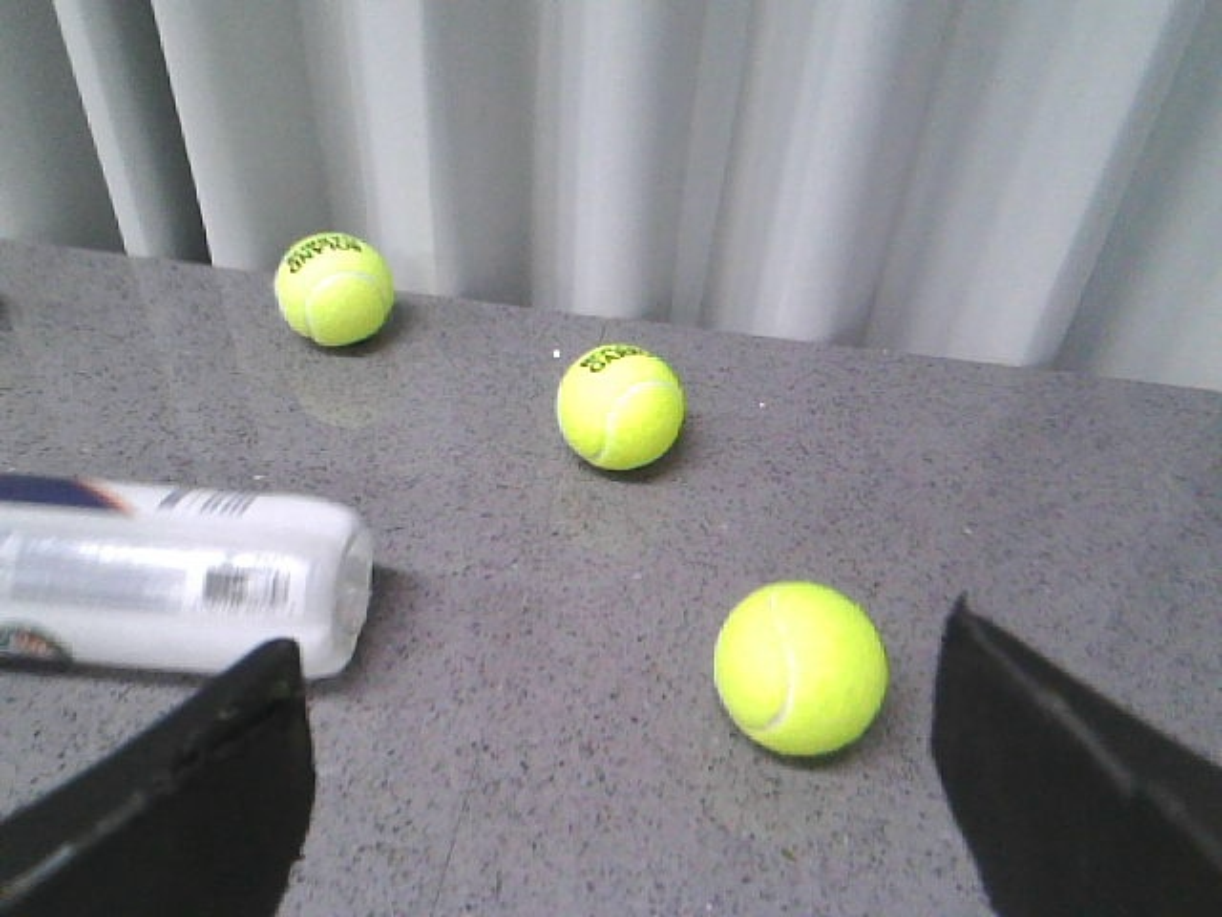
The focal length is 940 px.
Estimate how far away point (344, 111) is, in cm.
60.9
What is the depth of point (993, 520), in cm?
50.6
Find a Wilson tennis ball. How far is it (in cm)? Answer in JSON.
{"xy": [799, 658], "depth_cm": 35.2}
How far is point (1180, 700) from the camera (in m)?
0.420
